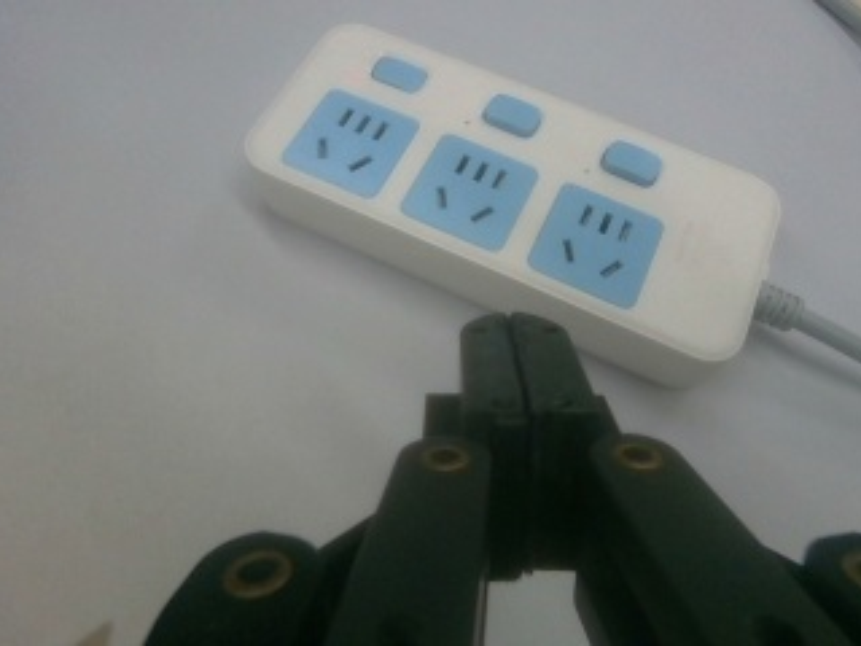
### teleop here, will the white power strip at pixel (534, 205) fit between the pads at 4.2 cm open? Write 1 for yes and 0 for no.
0

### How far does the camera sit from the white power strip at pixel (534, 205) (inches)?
Somewhere near 7.2 in.

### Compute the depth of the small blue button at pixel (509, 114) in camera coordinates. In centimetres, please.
Approximately 19.4 cm.

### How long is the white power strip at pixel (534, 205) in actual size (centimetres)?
16.5 cm or so.

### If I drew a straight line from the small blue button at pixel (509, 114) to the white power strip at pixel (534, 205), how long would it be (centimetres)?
roughly 3.5 cm

